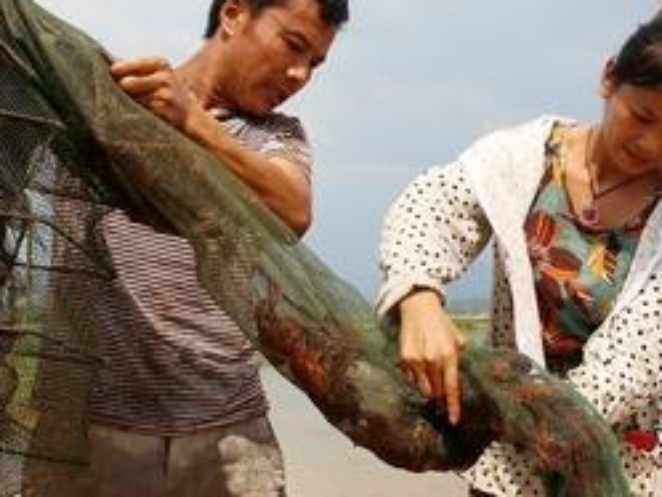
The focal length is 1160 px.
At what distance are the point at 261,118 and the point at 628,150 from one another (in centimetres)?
80

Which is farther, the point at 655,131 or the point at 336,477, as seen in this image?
the point at 336,477

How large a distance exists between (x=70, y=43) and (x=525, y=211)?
0.72 m

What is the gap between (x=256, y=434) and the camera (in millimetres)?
2256

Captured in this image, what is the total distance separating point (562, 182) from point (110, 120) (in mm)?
694

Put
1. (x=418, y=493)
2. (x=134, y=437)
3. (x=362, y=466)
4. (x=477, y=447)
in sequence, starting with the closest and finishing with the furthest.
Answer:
1. (x=477, y=447)
2. (x=134, y=437)
3. (x=418, y=493)
4. (x=362, y=466)

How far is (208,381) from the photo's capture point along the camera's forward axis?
2.20 meters

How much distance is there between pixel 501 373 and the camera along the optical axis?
5.04 ft

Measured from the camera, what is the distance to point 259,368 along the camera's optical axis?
7.64 ft

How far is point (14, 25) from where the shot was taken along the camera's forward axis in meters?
1.70

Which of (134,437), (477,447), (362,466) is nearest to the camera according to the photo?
(477,447)

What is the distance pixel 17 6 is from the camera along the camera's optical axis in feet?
5.62

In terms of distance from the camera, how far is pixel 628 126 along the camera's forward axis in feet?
5.51

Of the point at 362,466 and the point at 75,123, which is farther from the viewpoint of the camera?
the point at 362,466

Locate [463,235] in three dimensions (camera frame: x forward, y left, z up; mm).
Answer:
(1786, -206, 21)

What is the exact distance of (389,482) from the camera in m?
8.35

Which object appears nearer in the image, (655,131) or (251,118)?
(655,131)

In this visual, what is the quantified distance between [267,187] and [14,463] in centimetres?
57

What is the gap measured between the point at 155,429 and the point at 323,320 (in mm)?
666

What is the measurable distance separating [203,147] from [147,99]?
108 millimetres

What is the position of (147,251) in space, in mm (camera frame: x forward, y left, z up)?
(2187, 334, -5)

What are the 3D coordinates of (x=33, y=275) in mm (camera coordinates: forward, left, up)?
(1813, 446, -40)

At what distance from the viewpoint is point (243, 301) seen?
1.67m
